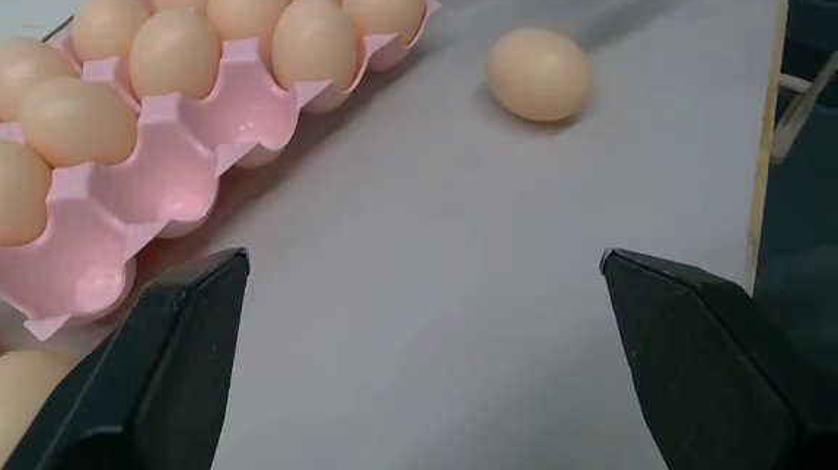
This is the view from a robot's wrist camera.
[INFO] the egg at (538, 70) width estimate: 0.043 m
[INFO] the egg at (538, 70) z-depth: 0.234 m
